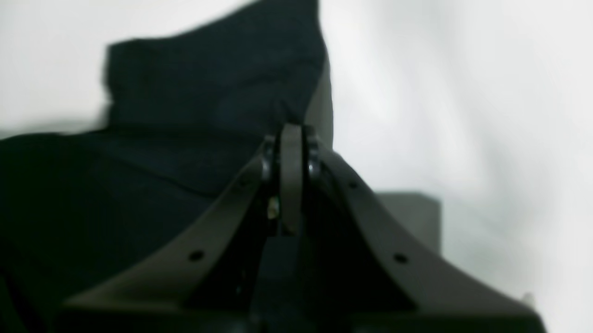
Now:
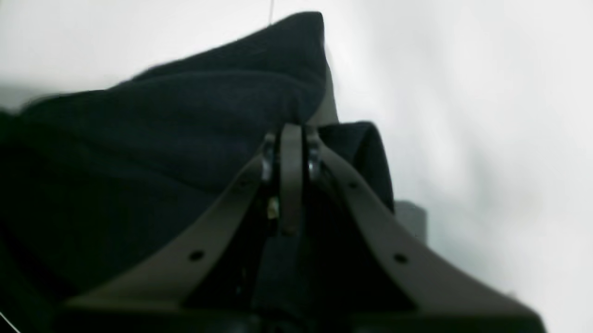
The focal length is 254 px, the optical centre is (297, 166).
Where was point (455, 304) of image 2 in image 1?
on the gripper
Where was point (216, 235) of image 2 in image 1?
on the gripper
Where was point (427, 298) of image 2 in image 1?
on the gripper
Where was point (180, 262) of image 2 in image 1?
on the gripper
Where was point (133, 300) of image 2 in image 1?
on the gripper
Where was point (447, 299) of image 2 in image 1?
on the gripper
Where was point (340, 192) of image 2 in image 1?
on the gripper
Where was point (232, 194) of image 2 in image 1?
on the gripper
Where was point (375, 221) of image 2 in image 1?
on the gripper
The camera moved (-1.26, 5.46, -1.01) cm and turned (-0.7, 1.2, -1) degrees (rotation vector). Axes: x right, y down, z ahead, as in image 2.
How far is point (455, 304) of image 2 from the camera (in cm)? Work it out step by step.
Match in image 1: it moves with the camera, so can't triangulate
Depth ≈ 4.6 cm
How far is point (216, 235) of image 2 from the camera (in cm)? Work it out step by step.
Match in image 1: it moves with the camera, so can't triangulate
Depth ≈ 6.4 cm
